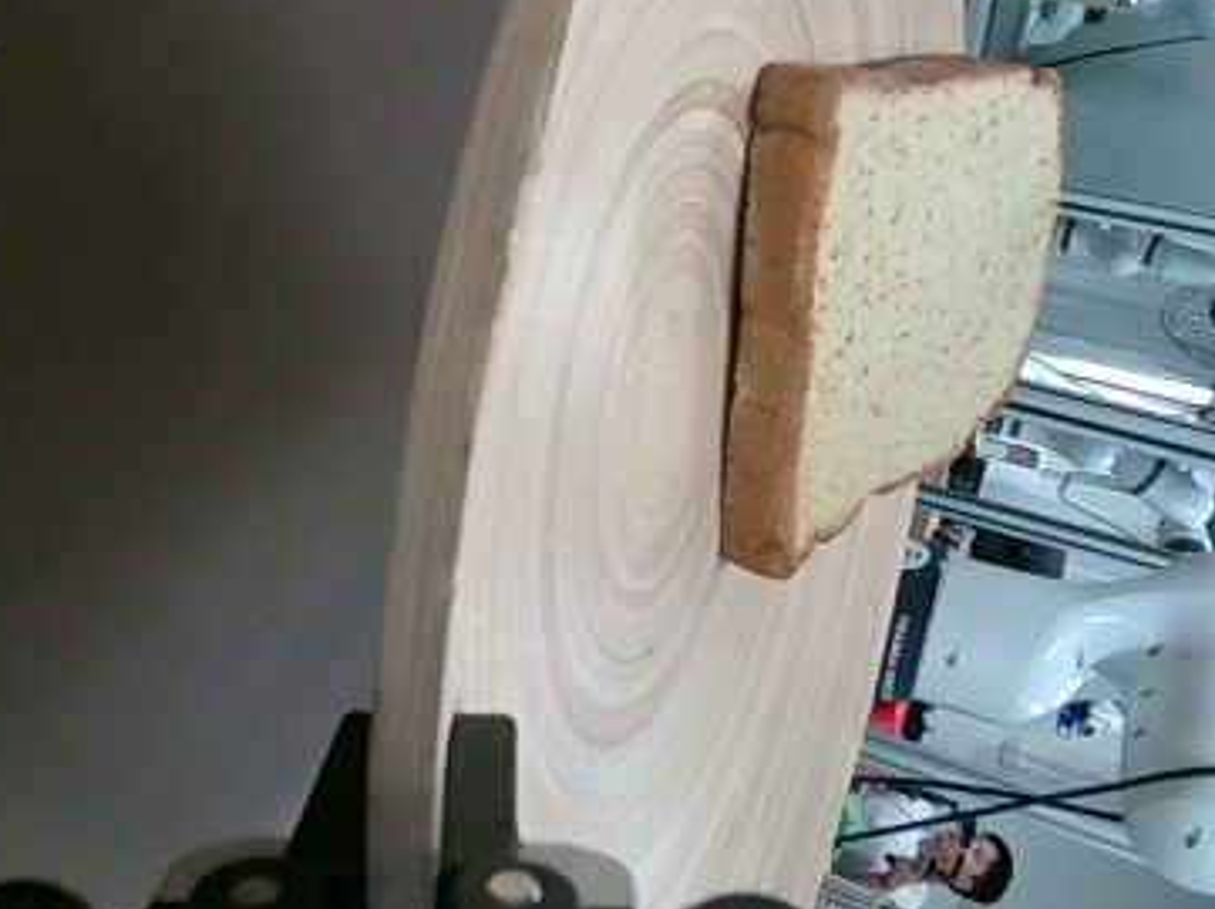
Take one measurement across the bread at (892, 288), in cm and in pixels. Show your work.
True size: about 10.1 cm
Edges: (876, 491), (912, 59)
Size in pixels = sqrt((912 - 876)^2 + (491 - 59)^2) = 433 px
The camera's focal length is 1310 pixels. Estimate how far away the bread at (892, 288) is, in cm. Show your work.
Depth = focal length * true size / size in pixels = 1310 * 10.1 / 433 = 30.6 cm
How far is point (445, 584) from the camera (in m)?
0.135
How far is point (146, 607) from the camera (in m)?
0.292
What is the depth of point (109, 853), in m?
0.301
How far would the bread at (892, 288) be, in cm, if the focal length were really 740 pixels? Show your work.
Depth = focal length * true size / size in pixels = 740 * 10.1 / 433 = 17.3 cm
